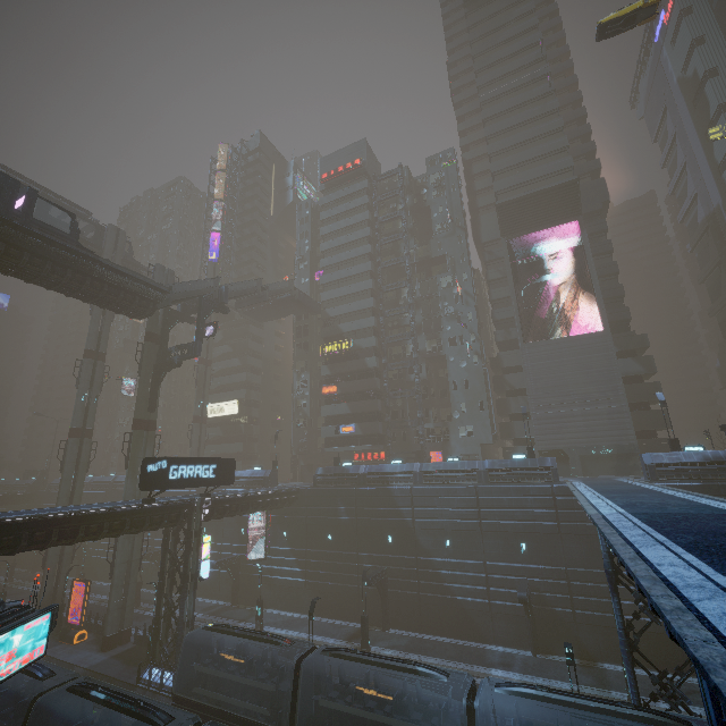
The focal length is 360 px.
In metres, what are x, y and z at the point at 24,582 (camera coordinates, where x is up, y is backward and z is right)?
(-31.22, -51.62, -48.16)

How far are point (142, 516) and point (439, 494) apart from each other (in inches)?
929

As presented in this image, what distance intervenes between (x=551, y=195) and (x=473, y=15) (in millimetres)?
35128

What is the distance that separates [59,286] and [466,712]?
3591cm

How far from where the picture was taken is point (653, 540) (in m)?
7.59

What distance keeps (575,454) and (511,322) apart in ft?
59.3

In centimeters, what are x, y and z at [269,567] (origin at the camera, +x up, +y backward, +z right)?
(-2205, -3909, -1008)

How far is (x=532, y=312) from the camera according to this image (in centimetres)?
6212

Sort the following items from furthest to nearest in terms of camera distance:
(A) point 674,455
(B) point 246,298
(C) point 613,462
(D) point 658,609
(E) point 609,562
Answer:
(B) point 246,298
(C) point 613,462
(A) point 674,455
(E) point 609,562
(D) point 658,609

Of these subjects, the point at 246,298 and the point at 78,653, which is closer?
the point at 78,653

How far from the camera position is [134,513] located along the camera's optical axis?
23828 millimetres

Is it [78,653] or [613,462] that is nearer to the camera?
[78,653]

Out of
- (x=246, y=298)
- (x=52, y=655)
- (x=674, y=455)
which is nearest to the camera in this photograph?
(x=674, y=455)

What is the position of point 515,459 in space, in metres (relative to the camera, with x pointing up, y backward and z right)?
(-8.51, -31.86, 13.39)

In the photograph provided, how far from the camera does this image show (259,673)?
61.9 ft

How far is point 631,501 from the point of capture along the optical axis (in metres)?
14.4

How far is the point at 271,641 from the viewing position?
63.7 ft

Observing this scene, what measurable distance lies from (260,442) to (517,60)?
69.2m

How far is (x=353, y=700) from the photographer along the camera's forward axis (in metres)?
16.4

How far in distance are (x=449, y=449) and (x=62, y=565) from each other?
43442 mm

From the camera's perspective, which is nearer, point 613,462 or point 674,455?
point 674,455

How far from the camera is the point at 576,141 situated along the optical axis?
164 ft

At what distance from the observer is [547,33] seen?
5591 centimetres
